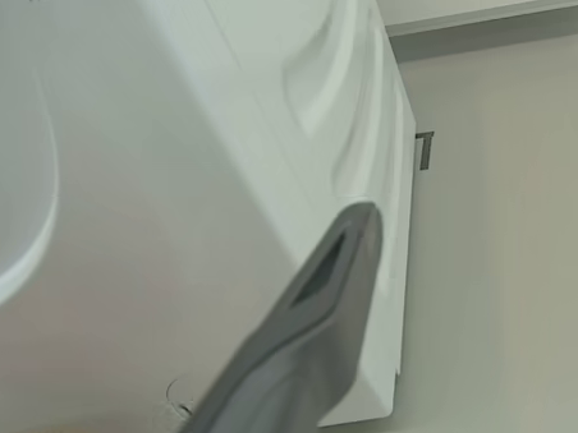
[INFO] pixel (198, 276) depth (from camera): 17.1in.
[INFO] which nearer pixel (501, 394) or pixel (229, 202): Pixel (229, 202).
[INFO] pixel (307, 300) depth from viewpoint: 3.7in.
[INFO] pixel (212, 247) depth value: 16.3in.
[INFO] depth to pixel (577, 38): 36.3in.
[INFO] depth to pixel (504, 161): 30.4in.
